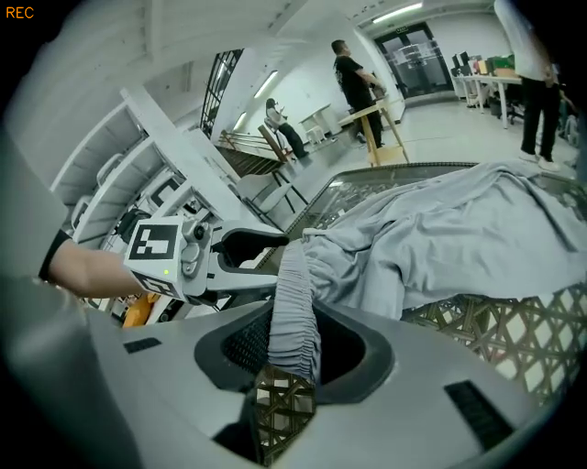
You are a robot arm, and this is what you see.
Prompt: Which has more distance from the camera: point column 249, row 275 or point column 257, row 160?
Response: Point column 257, row 160.

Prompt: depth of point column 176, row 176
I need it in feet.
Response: 2.9 ft.

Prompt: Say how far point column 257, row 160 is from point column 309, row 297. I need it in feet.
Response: 16.0 ft.

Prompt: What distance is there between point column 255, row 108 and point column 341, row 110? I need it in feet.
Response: 10.2 ft.

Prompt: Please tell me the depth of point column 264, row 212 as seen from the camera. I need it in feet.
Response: 4.2 ft.

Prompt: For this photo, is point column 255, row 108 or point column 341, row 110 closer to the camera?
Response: Point column 341, row 110.

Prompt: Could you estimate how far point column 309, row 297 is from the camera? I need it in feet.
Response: 0.3 ft.

